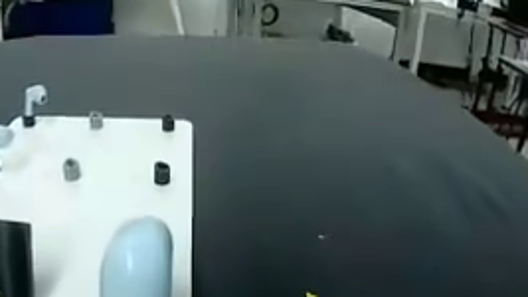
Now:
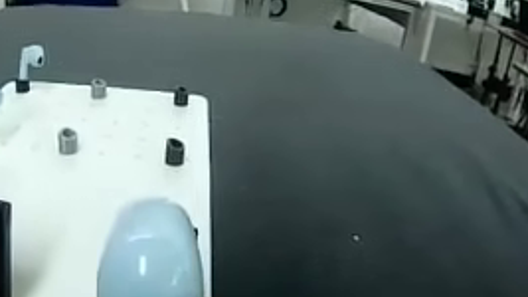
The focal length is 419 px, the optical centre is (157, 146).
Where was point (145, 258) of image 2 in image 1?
[126, 254]
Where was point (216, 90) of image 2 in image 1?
[203, 114]
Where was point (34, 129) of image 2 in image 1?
[42, 160]
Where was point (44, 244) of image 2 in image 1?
[57, 256]
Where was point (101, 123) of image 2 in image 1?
[99, 151]
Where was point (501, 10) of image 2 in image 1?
[490, 1]
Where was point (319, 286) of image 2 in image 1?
[285, 278]
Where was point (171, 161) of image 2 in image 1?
[159, 181]
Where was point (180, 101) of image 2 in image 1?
[168, 127]
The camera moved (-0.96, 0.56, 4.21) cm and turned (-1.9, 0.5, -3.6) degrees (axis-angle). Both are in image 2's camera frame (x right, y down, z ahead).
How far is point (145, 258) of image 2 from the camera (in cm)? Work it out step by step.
In image 1: (126, 254)
Lens distortion: small
Without the rotation = (126, 254) rotated by (1.9, -0.5, 3.6) degrees = (116, 237)
Disparity in x = 116 - 145 = -29 px
Pixels from centre = 116 - 157 = -41 px
Depth = (focal length * move right - pixels from centre * move ahead) / disparity = (419 * (-0.96) - (-41) * 4.21) / (-29) = (-402.24 - (-172.61)) / (-29) = -229.63 / (-29) = 7.9 cm
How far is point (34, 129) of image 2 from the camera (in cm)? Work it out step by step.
In image 1: (42, 160)
Lens distortion: small
Without the rotation = (42, 160) rotated by (1.9, -0.5, 3.6) degrees = (38, 139)
Disparity in y = 139 - 129 = 10 px
Pixels from centre = 139 - 146 = -7 px
Depth = (focal length * move down - pixels from centre * move ahead) / disparity = (419 * 0.56 - (-7) * 4.21) / 10 = (234.64 - (-29.47)) / 10 = 264.11 / 10 = 26.4 cm
